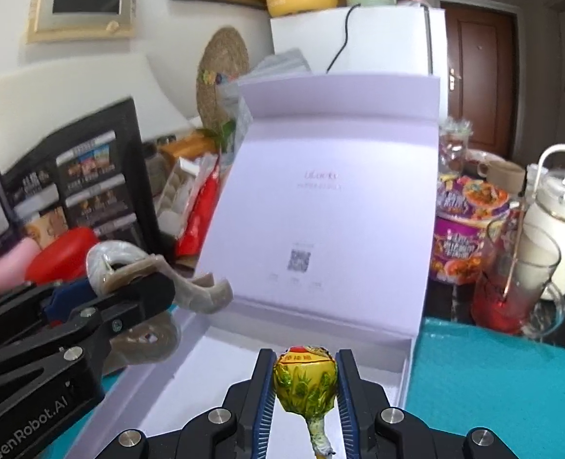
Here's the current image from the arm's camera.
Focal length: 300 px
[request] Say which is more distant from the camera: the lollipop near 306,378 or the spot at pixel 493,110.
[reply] spot at pixel 493,110
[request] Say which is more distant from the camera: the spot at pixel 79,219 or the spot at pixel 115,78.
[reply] spot at pixel 115,78
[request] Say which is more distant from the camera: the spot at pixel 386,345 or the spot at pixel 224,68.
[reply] spot at pixel 224,68
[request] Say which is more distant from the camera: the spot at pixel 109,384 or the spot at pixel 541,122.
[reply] spot at pixel 541,122
